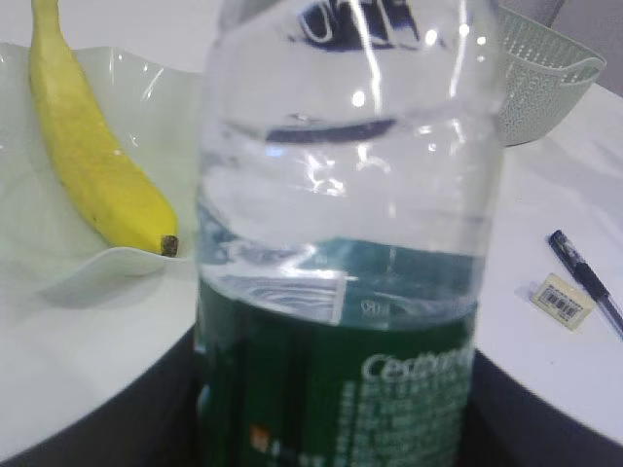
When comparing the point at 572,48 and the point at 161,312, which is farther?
the point at 572,48

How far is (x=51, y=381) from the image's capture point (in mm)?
212

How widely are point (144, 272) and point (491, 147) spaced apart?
1.103 feet

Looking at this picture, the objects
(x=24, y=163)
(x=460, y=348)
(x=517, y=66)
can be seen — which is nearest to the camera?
(x=460, y=348)

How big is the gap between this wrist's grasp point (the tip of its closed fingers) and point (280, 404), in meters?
0.057

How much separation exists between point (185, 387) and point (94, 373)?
6.37 inches

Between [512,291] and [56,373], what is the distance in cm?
27.7

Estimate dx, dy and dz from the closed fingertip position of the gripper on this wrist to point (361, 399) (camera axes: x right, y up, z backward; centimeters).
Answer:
(0.4, 0.8, 5.9)

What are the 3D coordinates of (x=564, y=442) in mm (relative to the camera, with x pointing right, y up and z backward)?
(34, -31, -66)

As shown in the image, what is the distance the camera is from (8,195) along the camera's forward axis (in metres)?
0.289

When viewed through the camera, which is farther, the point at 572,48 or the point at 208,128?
the point at 572,48

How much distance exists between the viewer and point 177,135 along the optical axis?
1.124 feet

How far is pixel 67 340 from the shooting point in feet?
0.750

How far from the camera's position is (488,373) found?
87 millimetres

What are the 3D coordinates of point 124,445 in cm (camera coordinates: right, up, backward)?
(-2.5, -3.1, -6.5)

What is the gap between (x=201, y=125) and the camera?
13.50 inches

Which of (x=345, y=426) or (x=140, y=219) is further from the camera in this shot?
(x=140, y=219)

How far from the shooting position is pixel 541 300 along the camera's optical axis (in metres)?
0.322

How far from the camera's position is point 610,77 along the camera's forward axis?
1.500 m

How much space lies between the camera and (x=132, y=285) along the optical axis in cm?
26.1

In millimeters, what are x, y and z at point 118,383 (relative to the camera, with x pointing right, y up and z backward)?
(-88, -75, -218)

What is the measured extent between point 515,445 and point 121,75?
0.348m

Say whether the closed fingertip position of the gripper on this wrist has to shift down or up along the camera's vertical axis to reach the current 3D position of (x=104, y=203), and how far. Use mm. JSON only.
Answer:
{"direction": "up", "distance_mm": 39}

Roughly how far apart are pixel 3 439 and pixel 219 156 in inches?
7.63

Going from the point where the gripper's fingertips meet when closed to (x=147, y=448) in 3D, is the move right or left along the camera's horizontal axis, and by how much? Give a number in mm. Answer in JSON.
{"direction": "left", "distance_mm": 24}

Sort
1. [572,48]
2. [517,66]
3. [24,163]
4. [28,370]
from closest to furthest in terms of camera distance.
[28,370] → [24,163] → [517,66] → [572,48]
